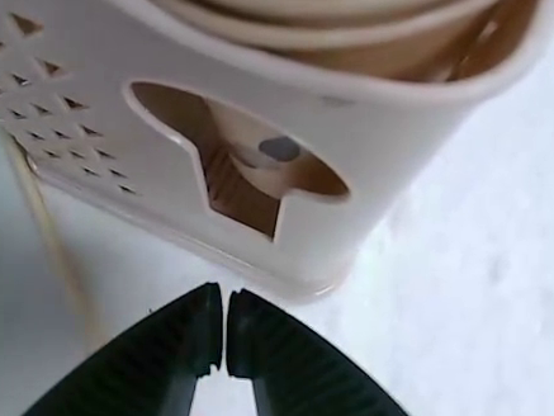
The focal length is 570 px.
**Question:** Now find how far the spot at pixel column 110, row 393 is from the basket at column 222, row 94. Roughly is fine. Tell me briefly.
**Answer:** approx 54 millimetres

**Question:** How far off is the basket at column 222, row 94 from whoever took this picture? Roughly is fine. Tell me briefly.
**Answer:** 97 millimetres.

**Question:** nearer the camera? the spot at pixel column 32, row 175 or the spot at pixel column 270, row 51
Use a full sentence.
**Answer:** The closer one is the spot at pixel column 270, row 51.

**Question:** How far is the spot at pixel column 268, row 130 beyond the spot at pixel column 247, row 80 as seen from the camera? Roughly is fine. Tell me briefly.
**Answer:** Estimated 26 millimetres.

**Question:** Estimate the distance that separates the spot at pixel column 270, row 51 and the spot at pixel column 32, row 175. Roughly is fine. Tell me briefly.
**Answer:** About 184 millimetres, straight-line.

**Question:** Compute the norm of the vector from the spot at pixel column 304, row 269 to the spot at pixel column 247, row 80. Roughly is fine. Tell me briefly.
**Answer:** Roughly 111 millimetres.

